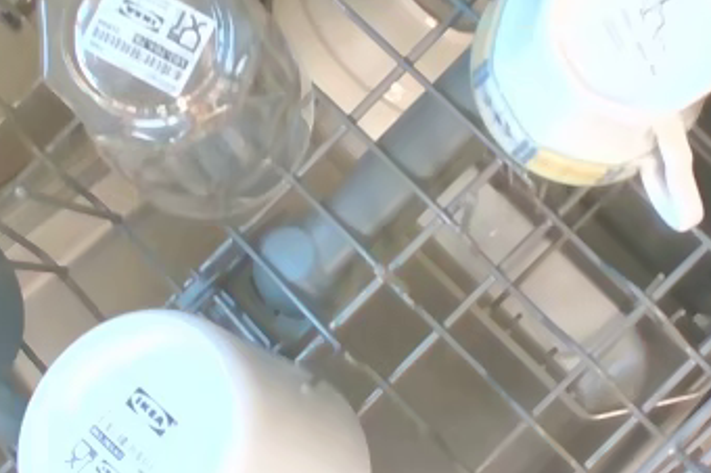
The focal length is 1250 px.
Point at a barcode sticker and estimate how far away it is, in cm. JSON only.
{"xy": [145, 32], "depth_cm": 36.7}
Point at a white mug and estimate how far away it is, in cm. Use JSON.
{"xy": [605, 42], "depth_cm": 37.5}
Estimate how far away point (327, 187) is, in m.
0.525
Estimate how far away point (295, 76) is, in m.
0.443
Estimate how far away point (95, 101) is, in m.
0.376
